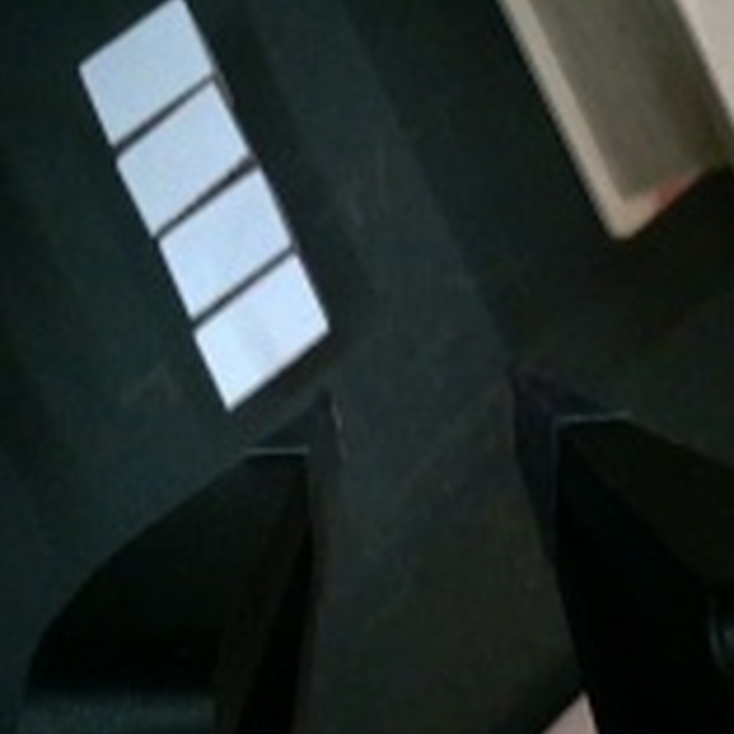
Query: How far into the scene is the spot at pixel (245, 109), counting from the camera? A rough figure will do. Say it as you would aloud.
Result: two hundred thirty-nine millimetres
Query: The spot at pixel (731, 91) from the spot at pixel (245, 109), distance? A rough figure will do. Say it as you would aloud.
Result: one hundred fifty-one millimetres
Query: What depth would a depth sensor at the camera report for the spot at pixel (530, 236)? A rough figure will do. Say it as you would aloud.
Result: two hundred forty-one millimetres
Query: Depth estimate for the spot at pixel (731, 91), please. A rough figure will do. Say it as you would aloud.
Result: one hundred forty-three millimetres
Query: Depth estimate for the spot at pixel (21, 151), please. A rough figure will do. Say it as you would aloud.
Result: two hundred thirty-six millimetres
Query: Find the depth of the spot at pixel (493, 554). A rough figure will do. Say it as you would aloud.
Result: two hundred forty-nine millimetres
